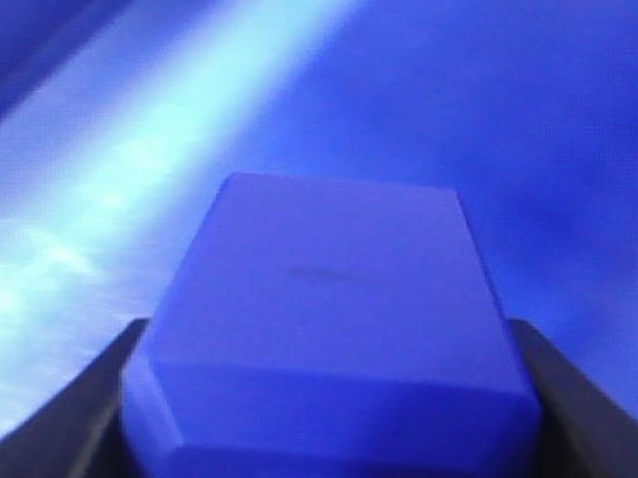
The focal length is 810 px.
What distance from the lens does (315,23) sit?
16.37 inches

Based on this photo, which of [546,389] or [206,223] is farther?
[206,223]

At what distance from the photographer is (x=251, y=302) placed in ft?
0.33

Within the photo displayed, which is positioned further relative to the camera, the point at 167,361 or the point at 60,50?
the point at 60,50

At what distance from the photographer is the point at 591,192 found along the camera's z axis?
37.2 cm

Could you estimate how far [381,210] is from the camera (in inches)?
5.32

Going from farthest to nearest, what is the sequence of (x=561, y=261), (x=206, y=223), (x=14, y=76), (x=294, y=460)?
(x=14, y=76)
(x=561, y=261)
(x=206, y=223)
(x=294, y=460)

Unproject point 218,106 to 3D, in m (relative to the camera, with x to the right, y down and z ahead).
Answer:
(-0.050, -0.066, 0.402)

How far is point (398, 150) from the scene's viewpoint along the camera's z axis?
38.8 centimetres

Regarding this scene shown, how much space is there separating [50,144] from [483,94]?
21.3cm

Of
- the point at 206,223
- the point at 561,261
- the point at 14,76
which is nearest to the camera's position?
the point at 206,223

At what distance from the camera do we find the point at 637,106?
0.40 metres

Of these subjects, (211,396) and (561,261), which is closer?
(211,396)

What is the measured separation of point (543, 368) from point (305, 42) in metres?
0.34

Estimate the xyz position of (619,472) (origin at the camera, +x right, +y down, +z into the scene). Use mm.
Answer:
(28, 22, 78)

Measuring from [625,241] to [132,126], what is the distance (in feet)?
0.78

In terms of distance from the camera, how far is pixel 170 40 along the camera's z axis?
417 millimetres

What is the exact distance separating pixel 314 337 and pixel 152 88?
338mm

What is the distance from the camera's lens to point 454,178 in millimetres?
381

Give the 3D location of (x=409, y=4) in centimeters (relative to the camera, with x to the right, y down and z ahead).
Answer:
(4.7, -12.3, 41.8)

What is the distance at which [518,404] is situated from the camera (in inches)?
3.51

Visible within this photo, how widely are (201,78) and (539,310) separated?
0.20 m
